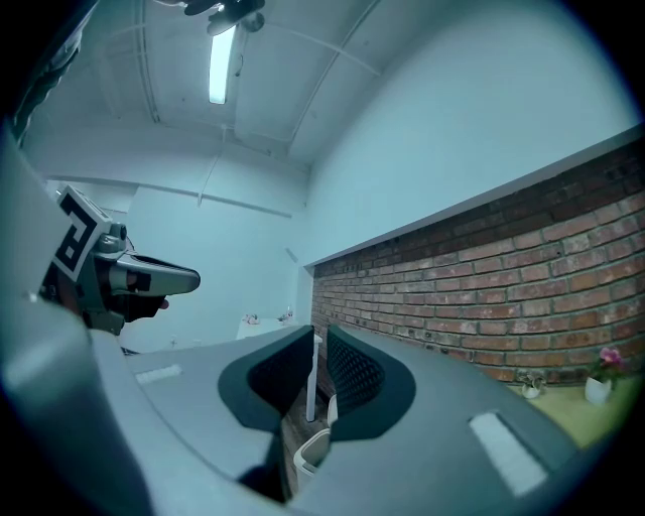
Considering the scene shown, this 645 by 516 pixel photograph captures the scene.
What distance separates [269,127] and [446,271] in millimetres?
2565

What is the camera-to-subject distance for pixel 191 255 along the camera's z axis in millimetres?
1427

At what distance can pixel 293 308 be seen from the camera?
1.742 metres

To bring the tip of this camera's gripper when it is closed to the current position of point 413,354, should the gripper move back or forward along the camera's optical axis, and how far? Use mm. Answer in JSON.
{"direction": "back", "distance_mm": 41}

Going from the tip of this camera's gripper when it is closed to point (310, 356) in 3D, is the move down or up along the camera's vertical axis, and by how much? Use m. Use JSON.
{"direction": "down", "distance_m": 0.023}

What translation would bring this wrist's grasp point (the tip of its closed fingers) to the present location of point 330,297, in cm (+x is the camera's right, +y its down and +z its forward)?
(7.4, 38.7, 133.2)

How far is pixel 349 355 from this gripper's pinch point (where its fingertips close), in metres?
0.035

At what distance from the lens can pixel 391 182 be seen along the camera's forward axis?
0.762 metres

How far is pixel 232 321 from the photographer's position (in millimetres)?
1467

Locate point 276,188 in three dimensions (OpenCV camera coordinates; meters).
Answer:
(-0.662, -0.905, 2.030)

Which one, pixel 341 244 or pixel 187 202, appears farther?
pixel 187 202

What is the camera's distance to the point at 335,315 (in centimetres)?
130.3

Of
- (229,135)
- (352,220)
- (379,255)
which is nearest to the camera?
(379,255)

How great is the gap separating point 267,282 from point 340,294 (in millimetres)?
921

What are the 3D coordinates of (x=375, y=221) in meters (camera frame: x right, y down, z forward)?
(0.303, -0.181, 0.848)

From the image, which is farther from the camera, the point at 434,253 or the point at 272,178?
the point at 272,178

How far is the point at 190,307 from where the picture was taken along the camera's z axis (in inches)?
51.52

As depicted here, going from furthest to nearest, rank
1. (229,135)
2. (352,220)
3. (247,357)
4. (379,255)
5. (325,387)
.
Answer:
(229,135) → (325,387) → (352,220) → (379,255) → (247,357)

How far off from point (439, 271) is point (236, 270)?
6.063ft

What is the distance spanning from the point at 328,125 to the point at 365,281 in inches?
77.11

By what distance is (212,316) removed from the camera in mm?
1389

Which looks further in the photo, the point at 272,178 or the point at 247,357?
the point at 272,178

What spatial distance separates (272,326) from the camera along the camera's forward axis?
1.287 m

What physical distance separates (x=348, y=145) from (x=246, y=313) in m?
2.073

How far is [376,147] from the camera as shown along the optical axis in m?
0.906

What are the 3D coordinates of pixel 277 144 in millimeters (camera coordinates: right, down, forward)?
(-725, -1722, 2083)
